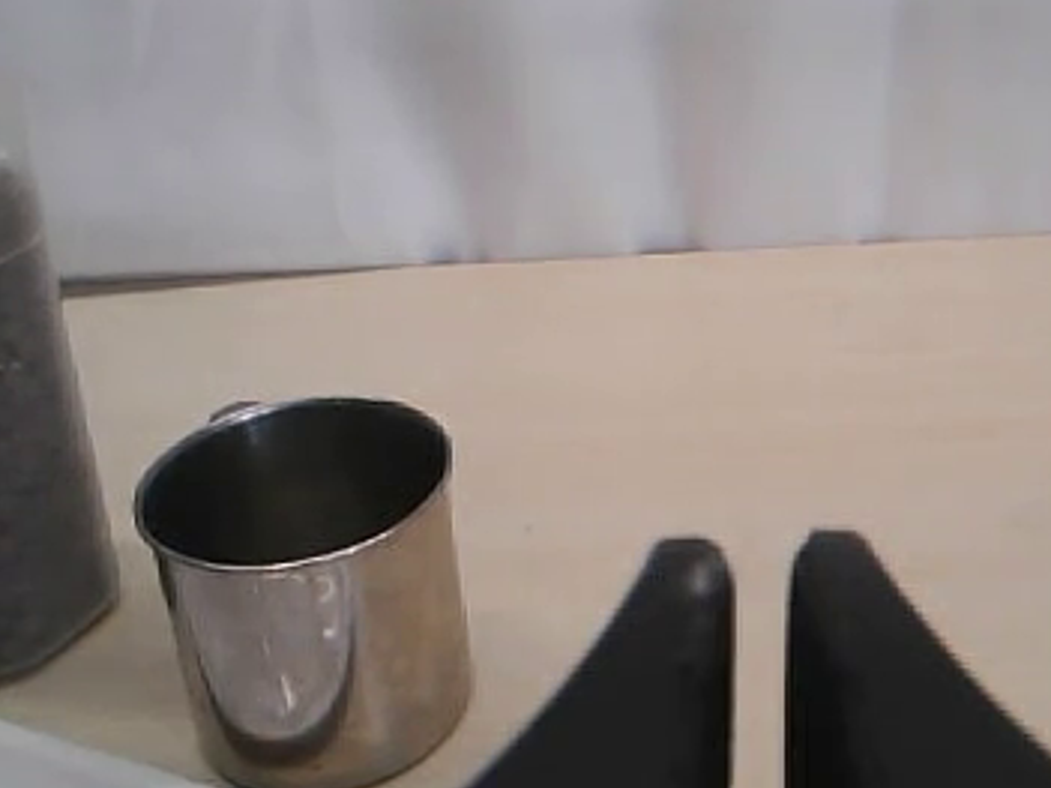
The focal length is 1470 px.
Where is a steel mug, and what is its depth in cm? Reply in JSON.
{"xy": [297, 522], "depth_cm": 44.2}
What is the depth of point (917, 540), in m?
0.51
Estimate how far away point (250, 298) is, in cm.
69.3
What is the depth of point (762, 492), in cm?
53.4
